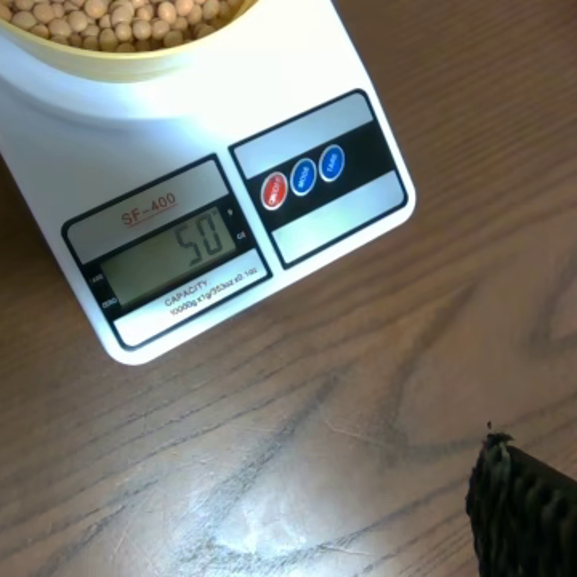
- In the end effector's frame, what is the left/right and up/down move toward the scale located at (24, 119)?
a. left by 8 centimetres and up by 4 centimetres
b. right by 8 centimetres and up by 4 centimetres
c. left by 8 centimetres and down by 4 centimetres
d. right by 8 centimetres and down by 4 centimetres
- a
- How far past the fingertips, in the pointing direction, is the scale located at (24, 119)?
a. 13 centimetres
b. 8 centimetres
- a
